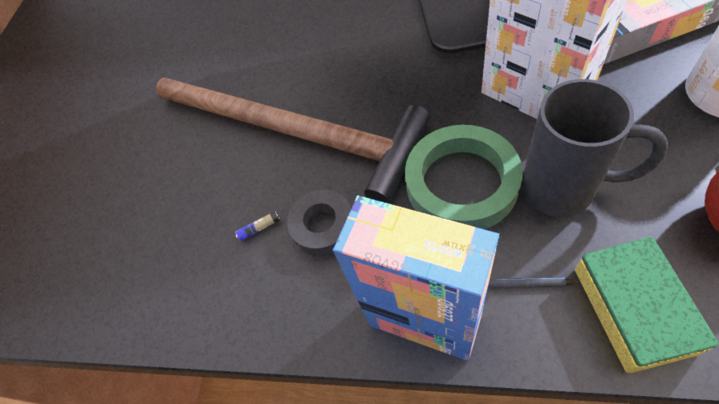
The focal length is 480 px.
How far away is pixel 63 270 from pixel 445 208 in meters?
0.394

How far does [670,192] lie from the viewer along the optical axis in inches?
17.06

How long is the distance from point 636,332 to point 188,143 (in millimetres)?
479

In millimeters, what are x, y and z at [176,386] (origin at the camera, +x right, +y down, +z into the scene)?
(-458, 462, 1193)

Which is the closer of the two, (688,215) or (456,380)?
(456,380)

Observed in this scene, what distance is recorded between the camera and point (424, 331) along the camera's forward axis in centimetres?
35.9

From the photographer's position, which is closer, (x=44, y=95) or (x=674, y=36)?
(x=674, y=36)

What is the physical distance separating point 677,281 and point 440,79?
0.309 metres

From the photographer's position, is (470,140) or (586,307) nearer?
(586,307)

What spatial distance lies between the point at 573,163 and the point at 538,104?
13.1 centimetres

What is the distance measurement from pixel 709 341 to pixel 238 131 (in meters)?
0.478

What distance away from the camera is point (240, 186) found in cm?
51.2

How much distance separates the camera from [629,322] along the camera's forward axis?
354 millimetres

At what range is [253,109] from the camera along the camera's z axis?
0.531m

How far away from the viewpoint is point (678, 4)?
495mm

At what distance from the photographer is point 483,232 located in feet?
0.877

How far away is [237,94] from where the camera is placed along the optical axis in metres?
0.582

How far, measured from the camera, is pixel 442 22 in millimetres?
576

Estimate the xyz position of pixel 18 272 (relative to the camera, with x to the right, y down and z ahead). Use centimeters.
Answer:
(-35.7, 7.4, 50.1)

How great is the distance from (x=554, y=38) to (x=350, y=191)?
0.233 meters

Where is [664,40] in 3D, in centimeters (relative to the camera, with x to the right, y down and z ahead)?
(33.2, -17.6, 51.9)

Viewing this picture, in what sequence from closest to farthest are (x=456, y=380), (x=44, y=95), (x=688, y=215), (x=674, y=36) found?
(x=456, y=380)
(x=688, y=215)
(x=674, y=36)
(x=44, y=95)

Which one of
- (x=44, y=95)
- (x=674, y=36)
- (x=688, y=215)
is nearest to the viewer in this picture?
(x=688, y=215)
